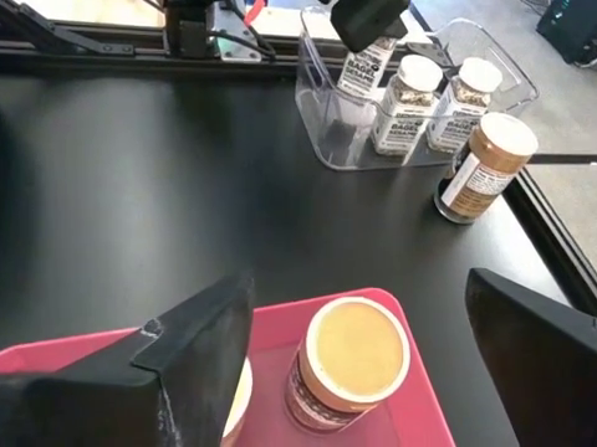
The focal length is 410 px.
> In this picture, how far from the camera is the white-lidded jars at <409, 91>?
16.6 in.
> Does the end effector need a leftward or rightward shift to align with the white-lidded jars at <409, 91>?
Right.
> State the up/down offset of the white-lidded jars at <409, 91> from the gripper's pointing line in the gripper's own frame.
Up: 1.3 in.
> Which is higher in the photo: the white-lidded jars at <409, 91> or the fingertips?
The white-lidded jars at <409, 91>.
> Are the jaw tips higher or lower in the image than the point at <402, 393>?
Higher.
